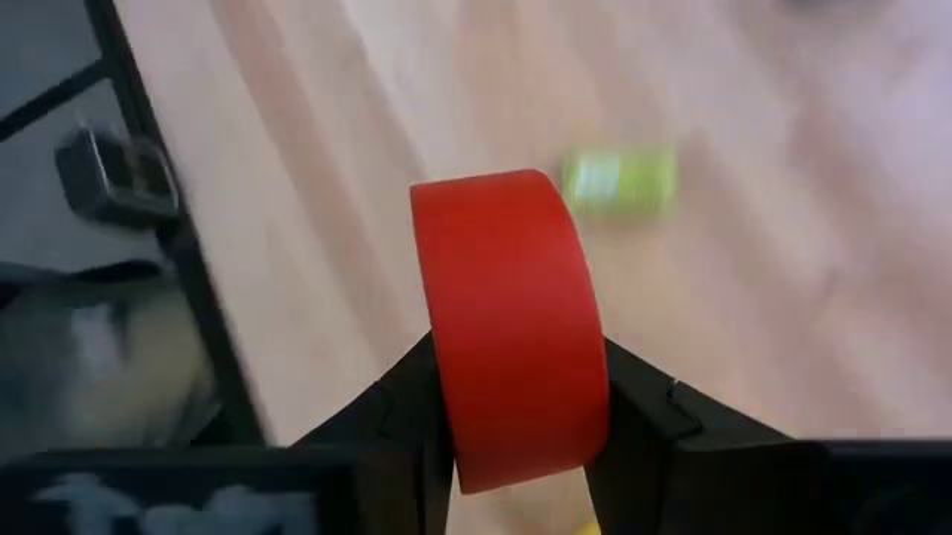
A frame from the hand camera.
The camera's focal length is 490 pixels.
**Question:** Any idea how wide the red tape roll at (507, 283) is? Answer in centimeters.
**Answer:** 2.5 centimetres

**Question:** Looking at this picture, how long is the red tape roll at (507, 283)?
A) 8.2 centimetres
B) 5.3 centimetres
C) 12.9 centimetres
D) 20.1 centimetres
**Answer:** B) 5.3 centimetres

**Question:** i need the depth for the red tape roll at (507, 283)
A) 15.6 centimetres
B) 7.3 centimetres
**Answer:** B) 7.3 centimetres

